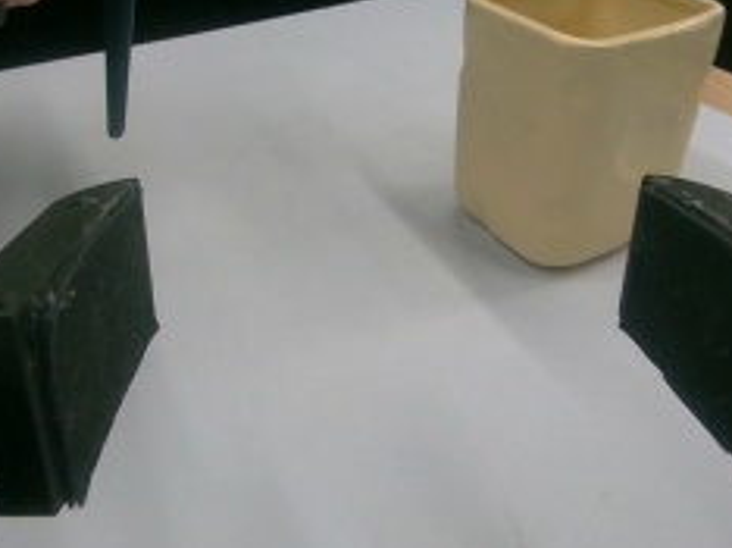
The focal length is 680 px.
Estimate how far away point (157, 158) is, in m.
0.412
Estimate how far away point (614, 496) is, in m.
0.220
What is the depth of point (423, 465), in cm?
23.2
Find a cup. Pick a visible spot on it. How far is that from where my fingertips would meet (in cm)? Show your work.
Where the fingertips would meet: at (393, 280), depth ≈ 11.2 cm
Cup: at (567, 89), depth ≈ 25.4 cm
Forward = object depth − fingertip depth = 25.4 − 11.2 = 14.2 cm
Right of the fingertips ≈ 7.6 cm
Down from the fingertips ≈ -6.3 cm
Straight-line distance = √(forward² + right² + down²) = √(14.2² + 7.6² + (-6.3)²) = 17.3 cm
